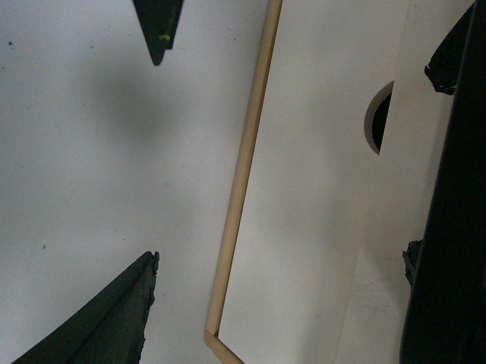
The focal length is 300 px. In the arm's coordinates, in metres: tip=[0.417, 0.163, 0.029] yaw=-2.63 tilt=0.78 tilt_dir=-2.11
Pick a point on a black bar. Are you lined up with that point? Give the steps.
Black bar: at (448, 228)
Spot straight below the gripper: (132, 195)
Gap right in the picture: about 0.002 m
Gap up in the picture: about 0.020 m (as if seen from straight overhead; perspective puts the point's pixel below the landing spot)
Picture right, in the arm's axes = (cos(yaw), sin(yaw)) = (cos(-2.63), sin(-2.63)) = (-0.872, -0.490)
Picture up, in the arm's axes = (-sin(yaw), cos(yaw)) = (0.490, -0.872)
Move = gap right * picture right + gap up * picture up = 0.002 * (-0.872, -0.490) + 0.020 * (0.490, -0.872) = (0.008, -0.018) m
Target = tip + move = (0.417, 0.163) + (0.008, -0.018) = (0.425, 0.145) m
Length of the move = sqrt(0.008^2 + (-0.018)^2) = 0.01970 m
Lined up (within 0.02 m)? 0.01970 < 0.02, so yes
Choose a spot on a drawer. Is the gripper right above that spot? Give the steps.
Drawer: at (307, 190)
Spot straight below the gripper: (132, 195)
Gap right in the picture: about 0.072 m
Gap up in the picture: about 0.008 m
Picture right, in the arm's axes = (cos(yaw), sin(yaw)) = (cos(-2.63), sin(-2.63)) = (-0.872, -0.490)
Picture up, in the arm's axes = (-sin(yaw), cos(yaw)) = (0.490, -0.872)
Move = gap right * picture right + gap up * picture up = 0.072 * (-0.872, -0.490) + 0.008 * (0.490, -0.872) = (-0.059, -0.042) m
Target = tip + move = (0.417, 0.163) + (-0.059, -0.042) = (0.358, 0.121) m
Length of the move = sqrt((-0.059)^2 + (-0.042)^2) = 0.072 m
Lined up (within 0.02 m)? 0.072 >= 0.02, so no
